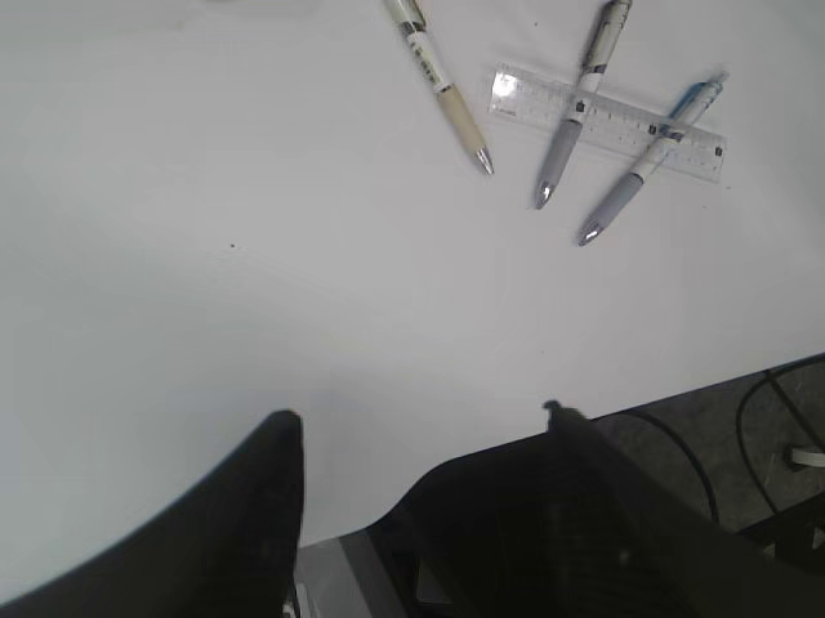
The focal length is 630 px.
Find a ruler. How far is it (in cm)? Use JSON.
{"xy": [525, 97], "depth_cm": 37.4}
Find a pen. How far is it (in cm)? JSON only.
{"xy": [433, 70], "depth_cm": 35.1}
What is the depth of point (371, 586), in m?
0.728
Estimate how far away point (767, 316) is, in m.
0.435
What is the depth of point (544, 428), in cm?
39.2
